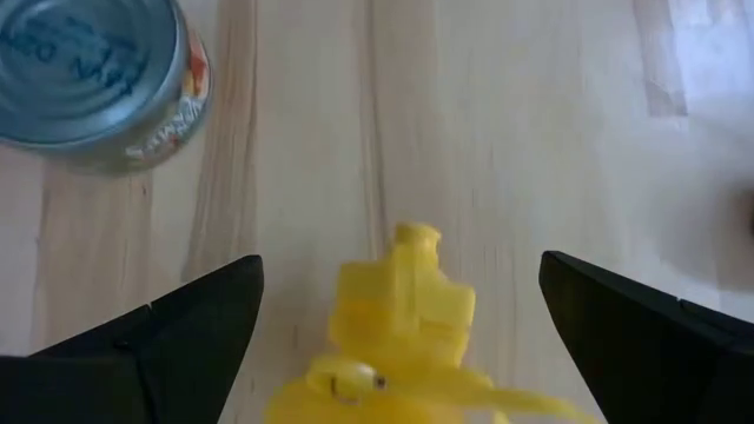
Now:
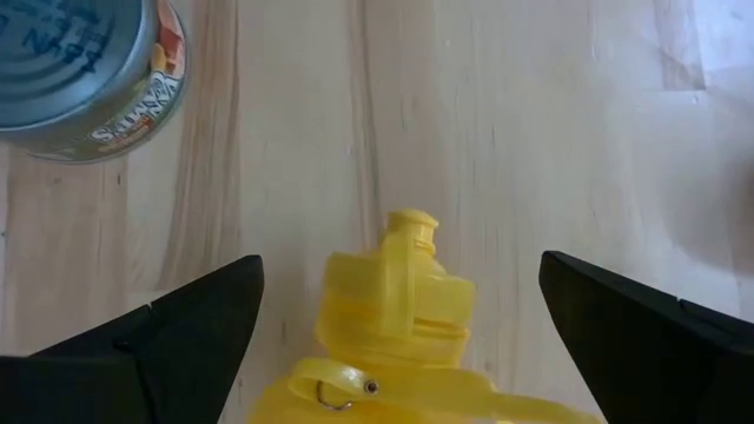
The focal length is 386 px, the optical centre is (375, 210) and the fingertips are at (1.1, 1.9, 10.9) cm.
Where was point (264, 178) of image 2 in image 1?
[279, 192]
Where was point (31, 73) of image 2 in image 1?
[74, 95]
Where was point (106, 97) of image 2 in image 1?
[141, 118]
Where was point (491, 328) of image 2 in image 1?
[490, 331]
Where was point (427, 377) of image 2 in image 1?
[433, 373]
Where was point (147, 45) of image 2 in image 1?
[180, 72]
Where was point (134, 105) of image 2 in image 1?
[164, 125]
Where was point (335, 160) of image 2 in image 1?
[344, 178]
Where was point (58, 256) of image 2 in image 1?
[86, 260]
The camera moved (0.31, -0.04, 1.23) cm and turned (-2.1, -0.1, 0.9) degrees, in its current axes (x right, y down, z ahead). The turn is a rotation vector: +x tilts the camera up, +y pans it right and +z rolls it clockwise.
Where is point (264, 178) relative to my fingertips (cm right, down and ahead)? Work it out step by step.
Same point in image 1: (279, 192)
Lens distortion: small
Corrected for the turn = (279, 192) rotated by (2.1, 0.1, -0.9) degrees = (279, 179)
Parallax in x = 279 - 264 = 15 px
Pixels from centre = 279 - 375 = -96 px
Depth = (focal length * move right - pixels from centre * move ahead) / parallax = (386 * 0.31 - (-96) * 1.23) / 15 = (119.66 - (-118.08)) / 15 = 237.74 / 15 = 15.8 cm
Right of the camera = (x - centre x) * depth / focal length = (264 - 375) * 15.8 / 386 = -4.5 cm
Down from the camera = (y - centre y) * depth / focal length = (178 - 210) * 15.8 / 386 = -1.3 cm
From the fingertips = (right, down, depth) - fingertips = (-4.5, -1.3, 15.8) - (1.1, 1.9, 10.9) = (-5.6, -3.2, 4.9) cm
Between the fingers? no
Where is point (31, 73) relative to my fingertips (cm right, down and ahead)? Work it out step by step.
Same point in image 1: (74, 95)
Lens distortion: small
Corrected for the turn = (74, 95) rotated by (2.1, 0.1, -0.9) degrees = (70, 84)
Parallax in x = 70 - 31 = 39 px
Pixels from centre = 70 - 375 = -305 px
Depth = (focal length * move right - pixels from centre * move ahead) / parallax = (386 * 0.31 - (-305) * 1.23) / 39 = (119.66 - (-375.15)) / 39 = 494.81 / 39 = 12.7 cm
Right of the camera ≈ -11.5 cm
Down from the camera ≈ -4.6 cm
From the fingertips = (right, down, depth) - fingertips = (-11.5, -4.6, 12.7) - (1.1, 1.9, 10.9) = (-12.6, -6.5, 1.8) cm
Between the fingers? no
